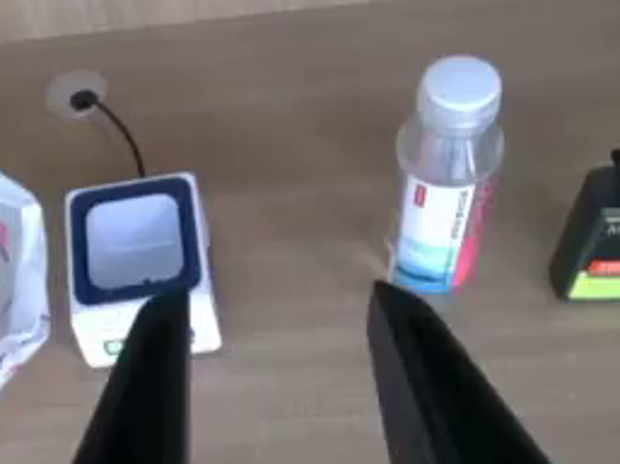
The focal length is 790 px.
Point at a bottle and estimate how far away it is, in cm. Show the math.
Pixel: (447, 136)
Edge pixels: (405, 172), (496, 176)
Size in pixels = √((496 - 405)² + (176 - 172)²) = 91 px
Actual size ≈ 4.9 cm
Distance from the camera = focal length × actual size / size in pixels = 790 × 4.9 / 91 = 42.5 cm
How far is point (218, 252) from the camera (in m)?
0.609
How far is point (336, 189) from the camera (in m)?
0.630
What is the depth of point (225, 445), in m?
0.519
